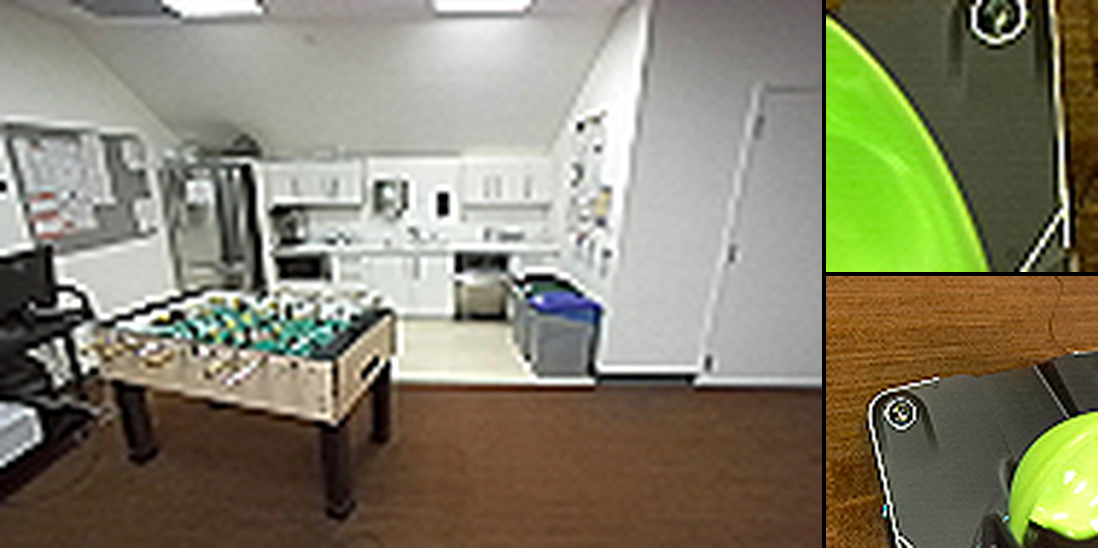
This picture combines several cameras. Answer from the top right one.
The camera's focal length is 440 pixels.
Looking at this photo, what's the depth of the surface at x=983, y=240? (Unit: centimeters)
42.0cm.
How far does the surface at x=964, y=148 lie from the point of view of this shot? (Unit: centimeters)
44.7cm.
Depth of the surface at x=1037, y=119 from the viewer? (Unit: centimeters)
45.1cm.
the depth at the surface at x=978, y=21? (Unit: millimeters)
476mm.
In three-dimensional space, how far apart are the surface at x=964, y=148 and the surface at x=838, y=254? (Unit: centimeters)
30.3cm.
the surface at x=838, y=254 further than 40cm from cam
No.
